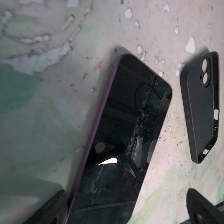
What's the distance from the claw tips to the purple-edged phone seen at (126, 125)? Roughly 50 mm.
